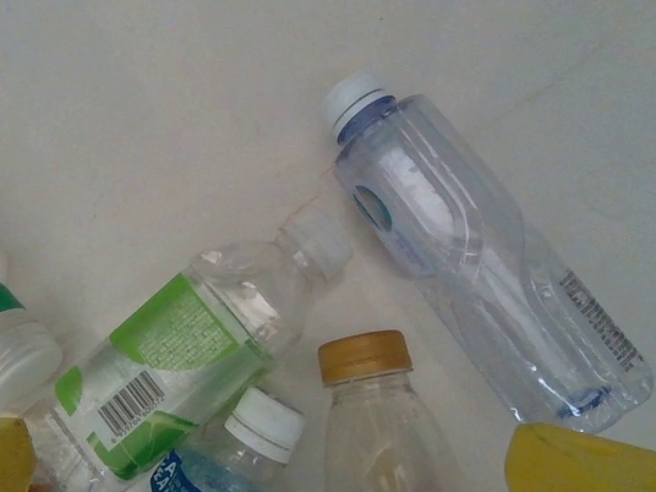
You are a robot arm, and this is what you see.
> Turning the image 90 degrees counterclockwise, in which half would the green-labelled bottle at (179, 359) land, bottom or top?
bottom
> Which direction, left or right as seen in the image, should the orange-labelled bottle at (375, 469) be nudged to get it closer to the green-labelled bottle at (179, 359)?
left
